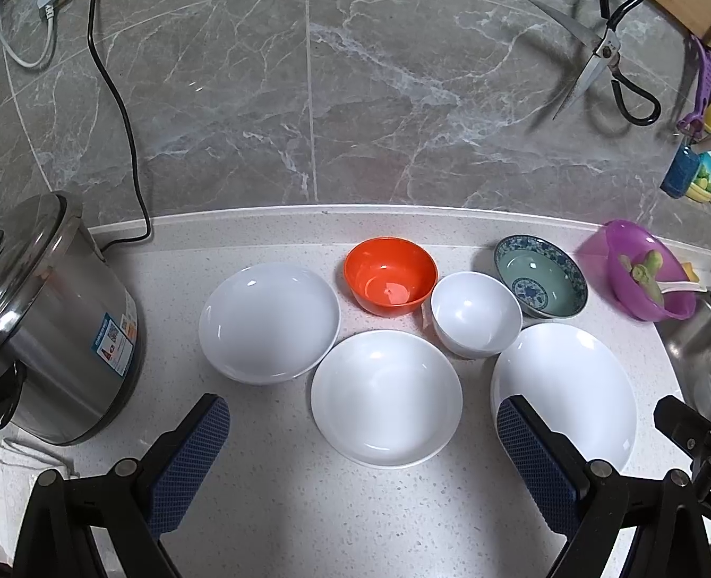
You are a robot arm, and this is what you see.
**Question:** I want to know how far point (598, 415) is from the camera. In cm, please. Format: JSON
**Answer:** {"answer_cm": 31.3}

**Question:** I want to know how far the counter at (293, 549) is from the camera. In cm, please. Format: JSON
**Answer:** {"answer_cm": 23.3}

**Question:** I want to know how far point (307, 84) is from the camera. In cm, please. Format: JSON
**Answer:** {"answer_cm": 37.6}

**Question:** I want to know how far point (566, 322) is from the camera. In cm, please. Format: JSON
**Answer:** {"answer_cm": 42.7}

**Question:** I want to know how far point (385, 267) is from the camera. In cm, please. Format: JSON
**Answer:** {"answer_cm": 49.3}

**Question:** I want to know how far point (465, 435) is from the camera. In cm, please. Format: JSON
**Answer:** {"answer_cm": 31.9}

